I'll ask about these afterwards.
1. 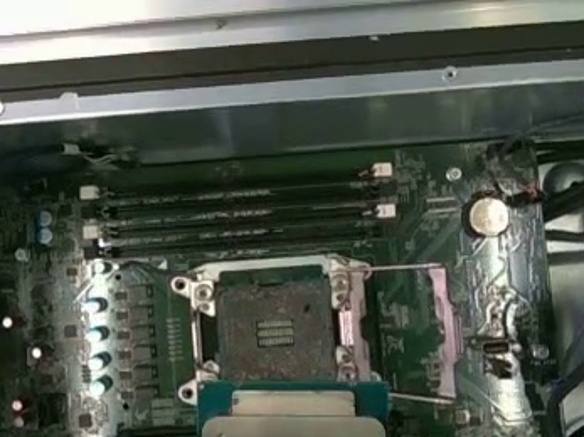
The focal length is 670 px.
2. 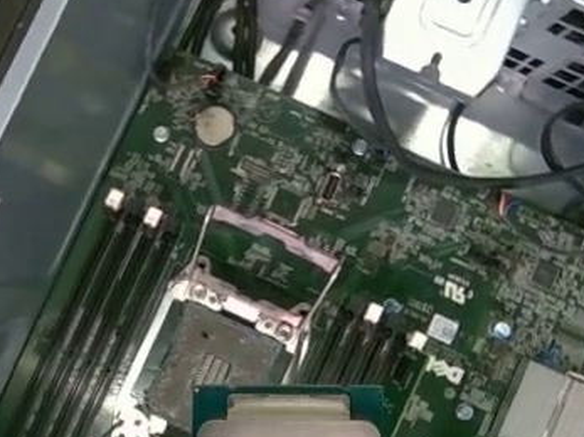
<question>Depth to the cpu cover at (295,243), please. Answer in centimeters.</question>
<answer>33.0 centimetres</answer>
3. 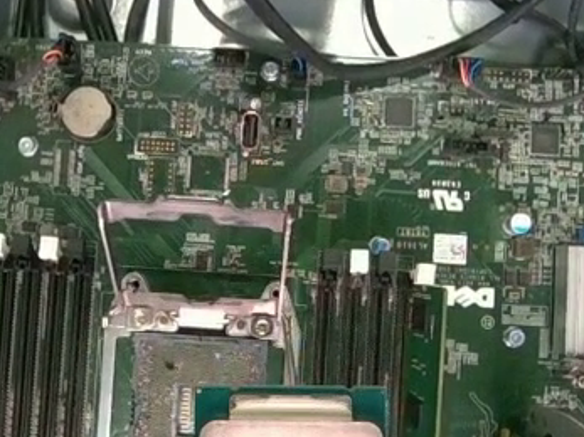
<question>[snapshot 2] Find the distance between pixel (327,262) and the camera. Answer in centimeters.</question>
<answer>33.5 centimetres</answer>
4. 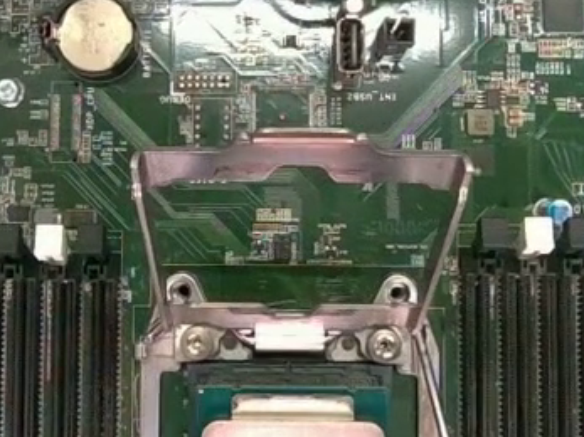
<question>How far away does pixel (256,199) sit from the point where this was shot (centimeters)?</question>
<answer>17.3 centimetres</answer>
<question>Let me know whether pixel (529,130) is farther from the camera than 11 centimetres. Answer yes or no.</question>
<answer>Yes</answer>
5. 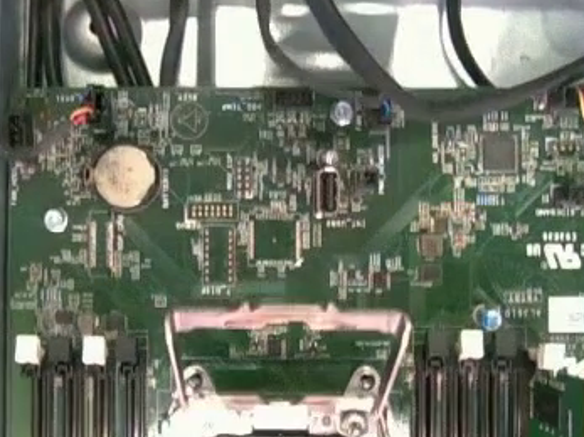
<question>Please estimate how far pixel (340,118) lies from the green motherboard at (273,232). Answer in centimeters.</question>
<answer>4.3 centimetres</answer>
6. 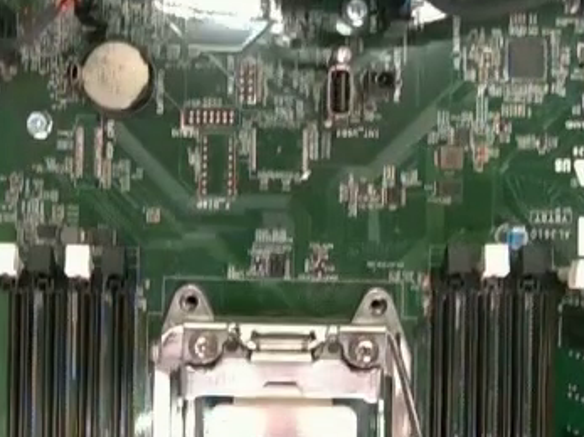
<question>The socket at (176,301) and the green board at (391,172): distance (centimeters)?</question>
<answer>7.5 centimetres</answer>
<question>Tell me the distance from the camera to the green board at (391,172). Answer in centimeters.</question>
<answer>20.1 centimetres</answer>
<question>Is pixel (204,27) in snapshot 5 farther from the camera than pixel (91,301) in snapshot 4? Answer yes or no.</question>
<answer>Yes</answer>
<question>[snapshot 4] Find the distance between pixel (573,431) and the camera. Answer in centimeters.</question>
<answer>17.1 centimetres</answer>
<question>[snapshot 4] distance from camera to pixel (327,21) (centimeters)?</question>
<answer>17.6 centimetres</answer>
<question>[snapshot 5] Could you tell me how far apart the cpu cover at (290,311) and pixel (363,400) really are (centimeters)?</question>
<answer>3.6 centimetres</answer>
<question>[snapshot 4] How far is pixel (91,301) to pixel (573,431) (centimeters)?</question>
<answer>12.5 centimetres</answer>
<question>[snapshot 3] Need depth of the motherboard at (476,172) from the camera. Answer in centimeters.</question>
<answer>26.6 centimetres</answer>
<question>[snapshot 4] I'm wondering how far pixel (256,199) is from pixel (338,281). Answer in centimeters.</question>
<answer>3.0 centimetres</answer>
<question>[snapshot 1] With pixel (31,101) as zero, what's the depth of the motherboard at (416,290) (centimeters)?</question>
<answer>15.0 centimetres</answer>
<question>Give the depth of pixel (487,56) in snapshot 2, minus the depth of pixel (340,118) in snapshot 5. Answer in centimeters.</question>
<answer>4.2 centimetres</answer>
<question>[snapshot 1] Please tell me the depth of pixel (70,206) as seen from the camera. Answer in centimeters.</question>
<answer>34.4 centimetres</answer>
